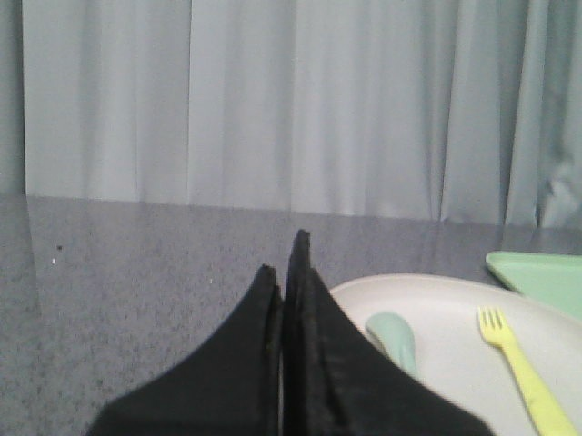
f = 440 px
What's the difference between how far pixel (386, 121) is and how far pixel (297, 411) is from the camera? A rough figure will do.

66 centimetres

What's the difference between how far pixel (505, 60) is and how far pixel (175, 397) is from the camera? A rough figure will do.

65 centimetres

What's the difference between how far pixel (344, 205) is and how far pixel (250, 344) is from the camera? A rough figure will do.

71 centimetres

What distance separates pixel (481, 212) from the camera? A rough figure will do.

77 centimetres

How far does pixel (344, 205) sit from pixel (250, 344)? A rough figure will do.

71 centimetres

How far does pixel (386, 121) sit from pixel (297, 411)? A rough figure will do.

70 centimetres

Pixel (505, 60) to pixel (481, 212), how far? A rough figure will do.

25 centimetres

